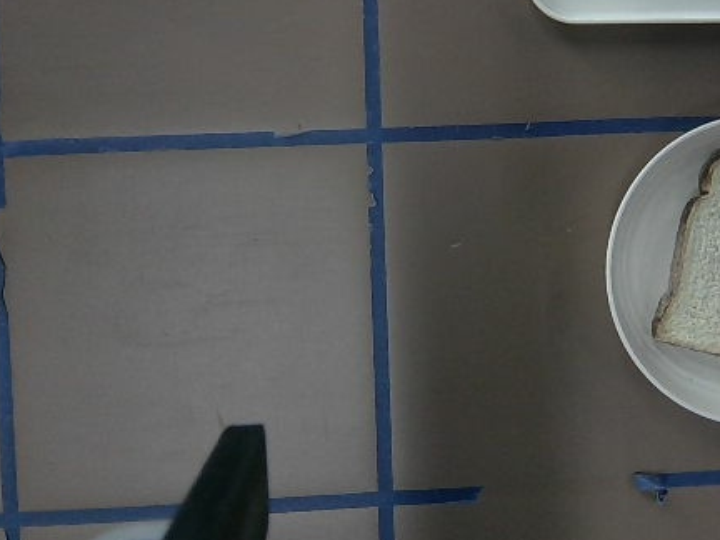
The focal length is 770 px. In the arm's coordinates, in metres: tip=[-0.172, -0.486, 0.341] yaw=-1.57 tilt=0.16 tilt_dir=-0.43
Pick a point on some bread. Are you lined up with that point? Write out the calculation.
Bread: pixel (719, 310)
Where the gripper would land: (426, 272)
Gap right in the picture ≈ 0.185 m
Gap up in the picture ≈ -0.027 m
Picture right, in the arm's axes = (cos(yaw), sin(yaw)) = (cos(-1.57), sin(-1.57)) = (0.001, -1.000)
Picture up, in the arm's axes = (-sin(yaw), cos(yaw)) = (1.000, 0.001)
Move = gap right * picture right + gap up * picture up = 0.185 * (0.001, -1.000) + (-0.027) * (1.000, 0.001) = (-0.027, -0.185) m
New position = tip + move = (-0.172, -0.486) + (-0.027, -0.185) = (-0.199, -0.671) m
Distance to move = sqrt((-0.027)^2 + (-0.185)^2) = 0.187 m
Lined up (within 0.02 m)? 0.187 >= 0.02, so no
